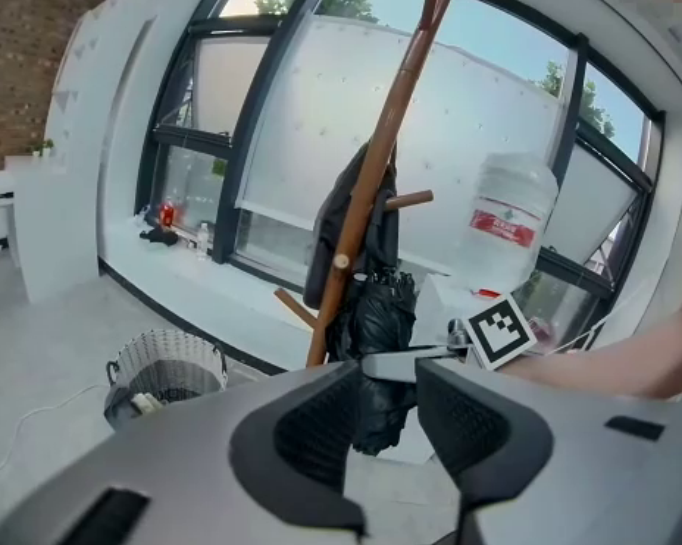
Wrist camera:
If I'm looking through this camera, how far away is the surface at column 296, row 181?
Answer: 119.7 cm
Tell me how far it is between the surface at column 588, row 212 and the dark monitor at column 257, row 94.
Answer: Can't see any dark monitor
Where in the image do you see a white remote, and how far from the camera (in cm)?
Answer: Can't see any white remote
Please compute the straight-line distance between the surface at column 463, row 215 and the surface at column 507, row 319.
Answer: 103.7 cm
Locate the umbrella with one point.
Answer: column 381, row 322
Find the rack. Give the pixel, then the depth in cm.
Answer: column 377, row 175, 27.4 cm
